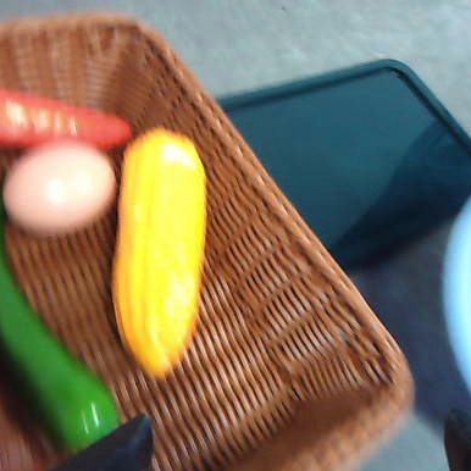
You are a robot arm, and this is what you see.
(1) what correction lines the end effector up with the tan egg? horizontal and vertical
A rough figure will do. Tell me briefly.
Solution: 13 cm to the left and 2 cm up.
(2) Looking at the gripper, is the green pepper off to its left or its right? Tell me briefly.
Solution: For the green pepper, it's left.
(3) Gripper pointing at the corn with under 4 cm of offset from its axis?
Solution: No.
